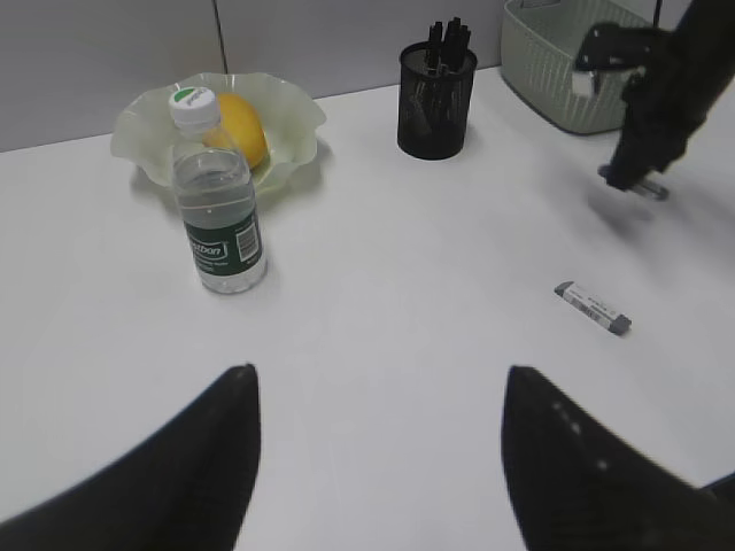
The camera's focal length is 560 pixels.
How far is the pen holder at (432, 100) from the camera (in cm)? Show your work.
True span ≈ 7.4 cm
Edge pixels: (400, 96), (468, 107)
Span in pixels = √((468 - 400)² + (107 - 96)²) = 69 px
Depth = focal length · true span / span in pixels = 560 · 7.4 / 69 = 60.1 cm
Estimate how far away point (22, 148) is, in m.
0.634
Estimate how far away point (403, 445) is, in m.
0.389
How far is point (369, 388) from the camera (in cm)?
42.0
